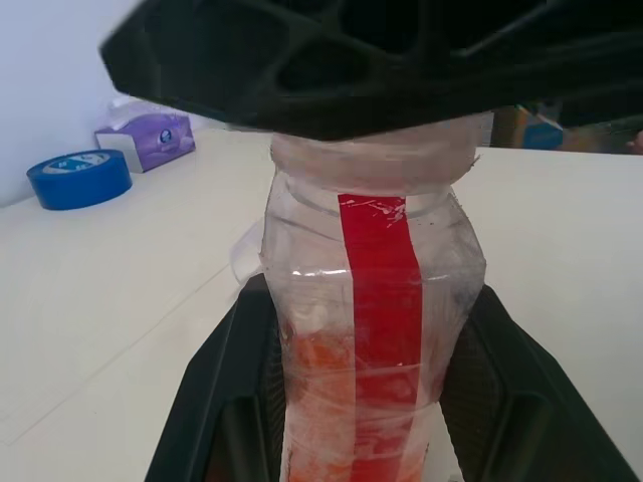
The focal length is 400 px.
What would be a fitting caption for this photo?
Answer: A gripper holds a clear plastic bottle above a white tabletop.
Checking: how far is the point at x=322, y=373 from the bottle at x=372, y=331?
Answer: about 0.013 meters
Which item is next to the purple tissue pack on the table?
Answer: a roll of blue tape
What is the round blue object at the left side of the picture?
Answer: a roll of tape
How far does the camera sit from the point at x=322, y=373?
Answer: about 0.068 meters
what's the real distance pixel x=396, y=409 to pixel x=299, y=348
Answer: about 0.021 meters
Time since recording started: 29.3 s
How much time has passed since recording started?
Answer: 29.3 seconds have passed since recording started.
